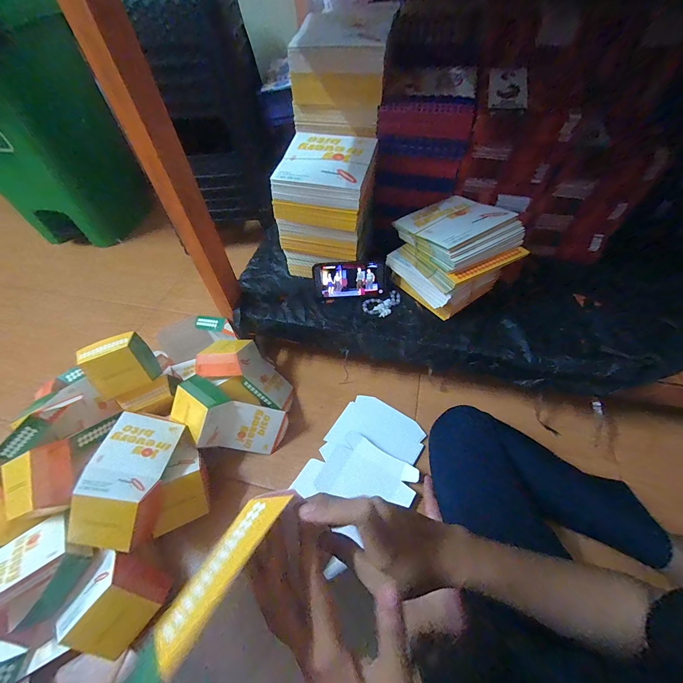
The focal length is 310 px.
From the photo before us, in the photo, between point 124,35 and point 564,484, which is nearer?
point 124,35

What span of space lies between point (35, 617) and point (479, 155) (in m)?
1.049

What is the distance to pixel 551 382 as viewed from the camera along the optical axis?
2.011 ft

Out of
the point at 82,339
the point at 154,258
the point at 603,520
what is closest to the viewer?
the point at 603,520

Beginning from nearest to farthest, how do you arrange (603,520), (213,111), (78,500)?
(78,500) < (603,520) < (213,111)

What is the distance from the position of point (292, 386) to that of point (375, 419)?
21.5 cm

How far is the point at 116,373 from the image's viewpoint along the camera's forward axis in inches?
24.00

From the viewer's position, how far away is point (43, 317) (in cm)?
97.3

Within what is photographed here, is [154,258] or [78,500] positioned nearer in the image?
[78,500]

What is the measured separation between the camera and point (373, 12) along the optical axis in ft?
2.056

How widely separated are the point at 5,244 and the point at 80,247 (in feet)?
1.140

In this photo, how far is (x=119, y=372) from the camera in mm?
611

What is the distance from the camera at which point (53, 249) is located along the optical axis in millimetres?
1192

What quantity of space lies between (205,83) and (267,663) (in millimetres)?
1071

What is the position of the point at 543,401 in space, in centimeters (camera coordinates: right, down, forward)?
(41.2, 12.2, 64.2)

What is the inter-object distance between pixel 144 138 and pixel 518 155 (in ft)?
2.134

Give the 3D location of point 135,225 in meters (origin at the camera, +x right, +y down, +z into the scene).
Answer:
(-0.754, -0.426, 1.153)

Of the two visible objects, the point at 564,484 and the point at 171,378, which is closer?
the point at 564,484

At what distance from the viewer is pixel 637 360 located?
1.820 ft

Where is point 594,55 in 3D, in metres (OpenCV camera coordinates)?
(0.457, -0.516, 0.567)

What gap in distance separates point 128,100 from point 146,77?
43 millimetres

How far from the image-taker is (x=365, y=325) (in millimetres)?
670

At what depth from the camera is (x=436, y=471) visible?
574 millimetres
